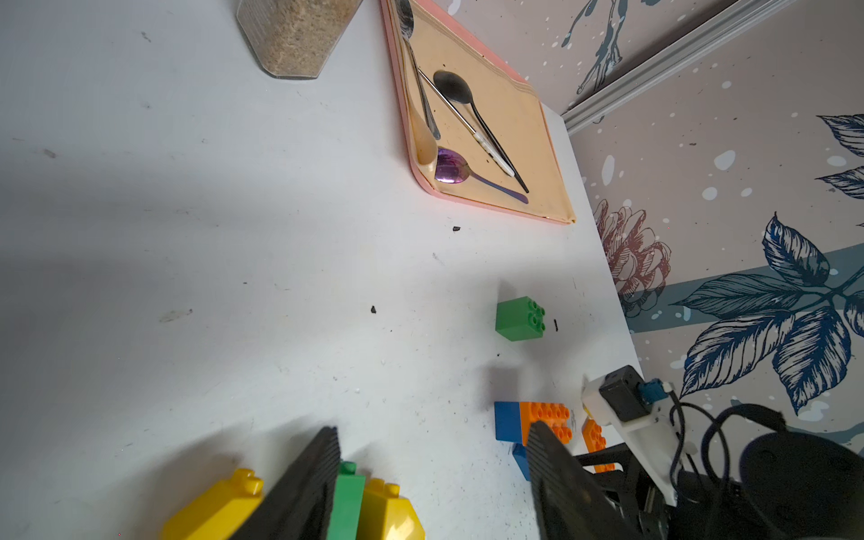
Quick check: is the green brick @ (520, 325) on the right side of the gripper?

yes

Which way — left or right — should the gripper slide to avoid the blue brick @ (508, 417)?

left

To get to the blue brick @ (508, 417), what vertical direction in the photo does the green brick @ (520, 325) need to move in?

down

